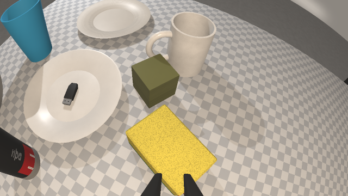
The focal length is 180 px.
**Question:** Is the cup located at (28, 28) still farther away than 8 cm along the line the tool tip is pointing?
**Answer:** yes

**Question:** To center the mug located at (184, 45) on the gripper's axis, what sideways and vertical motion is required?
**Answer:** right: 1.4 cm, up: 9.3 cm

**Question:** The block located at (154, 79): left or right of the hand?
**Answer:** left

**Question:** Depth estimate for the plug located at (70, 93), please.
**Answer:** ~23.6 cm

